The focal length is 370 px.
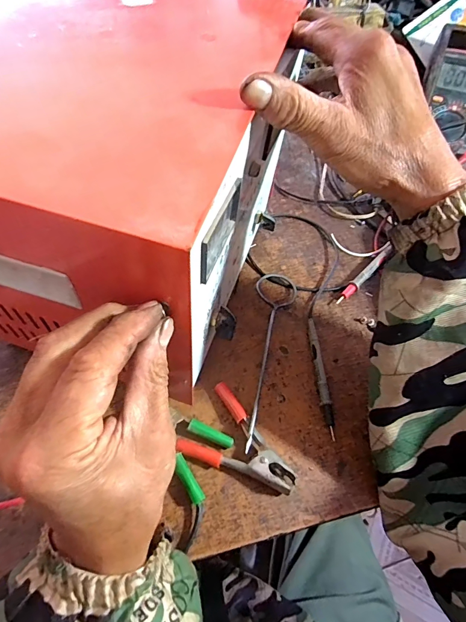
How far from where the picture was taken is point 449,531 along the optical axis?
25.8 centimetres

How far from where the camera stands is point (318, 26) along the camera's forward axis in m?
0.24

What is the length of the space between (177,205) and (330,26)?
16.9cm

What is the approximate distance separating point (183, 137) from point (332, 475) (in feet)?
0.94

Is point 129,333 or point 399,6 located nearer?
point 129,333

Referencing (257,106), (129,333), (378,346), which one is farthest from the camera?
(378,346)

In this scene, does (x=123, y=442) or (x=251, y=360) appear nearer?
(x=123, y=442)

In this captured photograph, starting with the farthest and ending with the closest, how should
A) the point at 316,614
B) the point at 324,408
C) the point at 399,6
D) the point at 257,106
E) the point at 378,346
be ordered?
1. the point at 399,6
2. the point at 316,614
3. the point at 324,408
4. the point at 378,346
5. the point at 257,106

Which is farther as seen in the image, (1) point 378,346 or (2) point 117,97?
(1) point 378,346

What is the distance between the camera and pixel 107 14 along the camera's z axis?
0.819ft

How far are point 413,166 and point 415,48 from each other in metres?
0.48

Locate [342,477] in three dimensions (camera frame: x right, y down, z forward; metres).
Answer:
(0.094, 0.143, 0.318)

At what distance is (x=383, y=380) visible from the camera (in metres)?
0.27

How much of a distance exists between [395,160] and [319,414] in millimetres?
226

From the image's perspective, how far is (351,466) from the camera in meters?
0.33

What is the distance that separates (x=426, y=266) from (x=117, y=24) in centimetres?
25.2

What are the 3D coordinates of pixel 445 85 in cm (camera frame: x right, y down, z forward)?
(28.6, -30.4, 50.0)

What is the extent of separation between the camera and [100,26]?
0.790 ft

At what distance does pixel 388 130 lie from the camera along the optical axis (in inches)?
8.40

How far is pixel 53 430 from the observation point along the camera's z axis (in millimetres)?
149

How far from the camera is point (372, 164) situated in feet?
0.71

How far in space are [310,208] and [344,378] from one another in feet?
0.79

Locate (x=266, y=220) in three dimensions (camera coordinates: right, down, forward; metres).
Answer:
(0.035, -0.094, 0.383)
